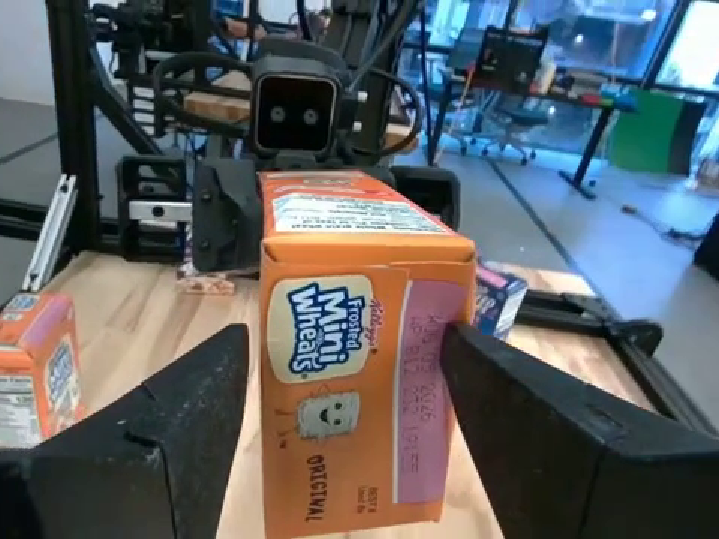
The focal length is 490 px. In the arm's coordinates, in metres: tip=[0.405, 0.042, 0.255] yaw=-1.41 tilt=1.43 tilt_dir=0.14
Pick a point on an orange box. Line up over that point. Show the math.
Orange box: at (369, 282)
Where the gripper would land: (356, 351)
Error right in the picture ≈ -0.001 m
Error up in the picture ≈ 0.003 m
Picture right, in the arm's axes = (cos(yaw), sin(yaw)) = (cos(-1.41), sin(-1.41)) = (0.160, -0.987)
Picture up, in the arm's axes = (-sin(yaw), cos(yaw)) = (0.987, 0.160)
Move = error right × picture right + error up × picture up = -0.001 × (0.160, -0.987) + 0.003 × (0.987, 0.160) = (0.003, 0.001) m
Target = tip + move = (0.405, 0.042) + (0.003, 0.001) = (0.408, 0.043) m
Length of the move = √(0.003² + 0.001²) = 0.003 m
Lined up already (within 0.02 m)? 0.003 < 0.02, so yes
